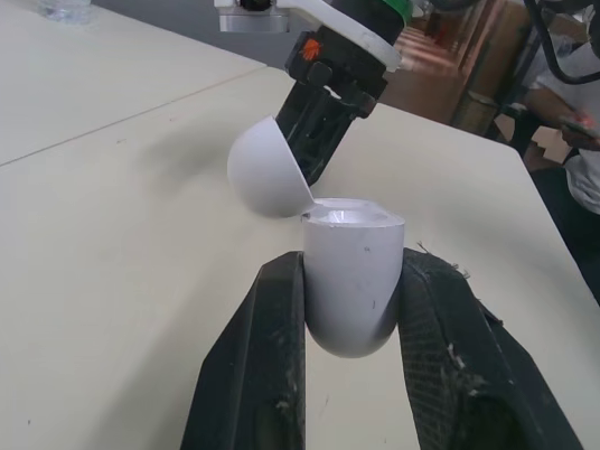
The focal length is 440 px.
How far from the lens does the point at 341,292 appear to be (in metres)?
0.08

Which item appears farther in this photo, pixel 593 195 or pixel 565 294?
pixel 593 195

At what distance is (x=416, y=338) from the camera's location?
75mm

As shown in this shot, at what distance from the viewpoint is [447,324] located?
0.217ft

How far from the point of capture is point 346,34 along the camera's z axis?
233 mm

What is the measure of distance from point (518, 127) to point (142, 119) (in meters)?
0.95

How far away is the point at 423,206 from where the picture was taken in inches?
14.66

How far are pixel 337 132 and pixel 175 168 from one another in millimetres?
122

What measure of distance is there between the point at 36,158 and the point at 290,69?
170 mm

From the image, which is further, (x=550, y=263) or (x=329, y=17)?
(x=550, y=263)

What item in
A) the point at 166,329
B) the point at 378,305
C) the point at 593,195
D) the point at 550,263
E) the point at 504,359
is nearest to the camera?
the point at 504,359

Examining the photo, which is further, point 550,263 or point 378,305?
point 550,263

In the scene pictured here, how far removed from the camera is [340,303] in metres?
0.08

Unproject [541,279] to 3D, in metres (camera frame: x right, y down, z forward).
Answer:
(0.180, 0.040, 0.321)

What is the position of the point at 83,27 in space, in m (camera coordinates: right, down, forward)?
(-0.270, -0.247, 0.559)

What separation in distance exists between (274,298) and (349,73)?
201 millimetres

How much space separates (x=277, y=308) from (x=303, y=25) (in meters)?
0.21

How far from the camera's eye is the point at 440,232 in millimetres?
340

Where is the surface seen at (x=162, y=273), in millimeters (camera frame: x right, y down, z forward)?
(-69, 25, 225)

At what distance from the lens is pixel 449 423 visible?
0.202 feet

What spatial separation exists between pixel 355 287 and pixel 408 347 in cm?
1.5

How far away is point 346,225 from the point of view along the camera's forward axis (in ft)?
0.27

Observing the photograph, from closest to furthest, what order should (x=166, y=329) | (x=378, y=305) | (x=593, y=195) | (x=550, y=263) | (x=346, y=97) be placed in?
(x=378, y=305) → (x=166, y=329) → (x=346, y=97) → (x=550, y=263) → (x=593, y=195)
